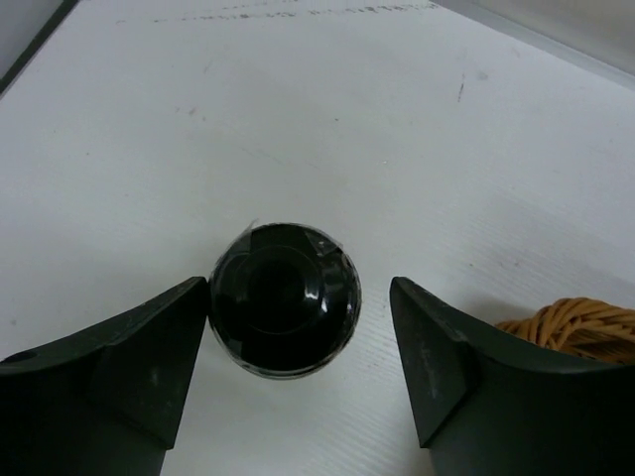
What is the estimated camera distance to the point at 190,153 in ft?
0.881

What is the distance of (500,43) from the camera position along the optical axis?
0.302 m

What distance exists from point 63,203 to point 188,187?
8.3cm

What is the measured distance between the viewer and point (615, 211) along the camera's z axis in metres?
0.272

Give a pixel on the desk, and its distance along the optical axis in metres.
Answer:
(297, 120), 0.278 metres

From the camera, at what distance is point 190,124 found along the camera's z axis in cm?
27.3

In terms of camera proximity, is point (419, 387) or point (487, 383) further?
point (419, 387)

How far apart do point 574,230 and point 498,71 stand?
0.435ft

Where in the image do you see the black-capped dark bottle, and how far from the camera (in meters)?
(284, 298), 0.134 meters

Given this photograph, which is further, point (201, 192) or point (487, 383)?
point (201, 192)

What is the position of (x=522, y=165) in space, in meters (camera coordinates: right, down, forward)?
(0.154, -0.057, 0.278)

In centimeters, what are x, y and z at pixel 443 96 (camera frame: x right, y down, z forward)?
(10.0, -11.0, 28.8)

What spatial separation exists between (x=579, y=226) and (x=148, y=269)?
0.296m

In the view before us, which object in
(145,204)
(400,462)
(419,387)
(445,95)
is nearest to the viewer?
(419,387)

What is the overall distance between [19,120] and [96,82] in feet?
0.192

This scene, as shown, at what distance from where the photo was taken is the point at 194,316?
0.448 feet

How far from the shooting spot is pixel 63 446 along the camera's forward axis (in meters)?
0.068

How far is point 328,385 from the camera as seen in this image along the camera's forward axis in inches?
9.31

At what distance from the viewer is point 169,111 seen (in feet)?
0.903
